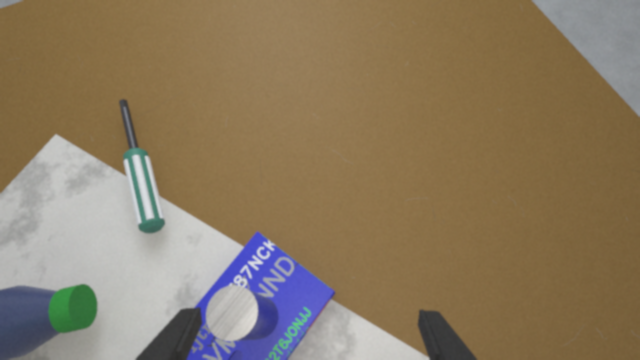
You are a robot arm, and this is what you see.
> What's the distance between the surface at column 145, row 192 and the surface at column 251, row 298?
144 mm
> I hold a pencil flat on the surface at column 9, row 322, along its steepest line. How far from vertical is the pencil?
67°
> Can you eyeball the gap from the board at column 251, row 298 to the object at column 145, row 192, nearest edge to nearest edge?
64 mm
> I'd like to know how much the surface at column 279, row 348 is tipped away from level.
0°
